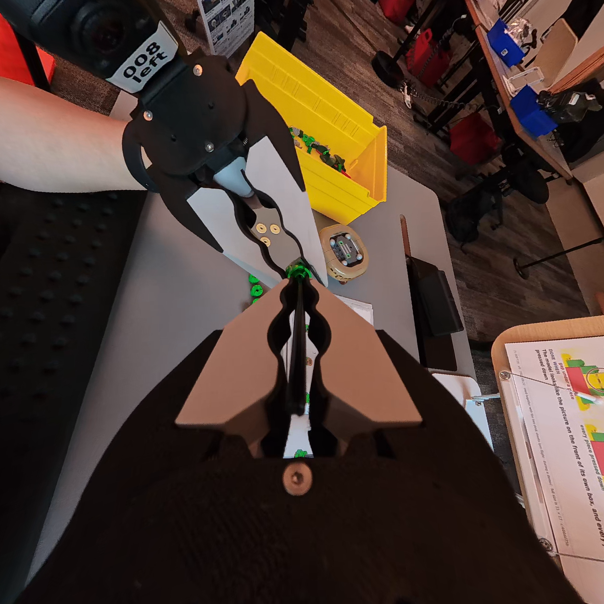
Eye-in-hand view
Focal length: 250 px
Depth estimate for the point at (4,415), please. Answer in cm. 21.0 cm
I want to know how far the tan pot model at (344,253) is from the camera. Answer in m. 0.414 m
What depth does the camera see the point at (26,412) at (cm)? 21.6 cm
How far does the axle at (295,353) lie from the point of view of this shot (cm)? 8.6 cm
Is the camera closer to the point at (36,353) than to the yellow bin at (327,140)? Yes
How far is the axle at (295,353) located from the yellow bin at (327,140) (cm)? 59.6 cm
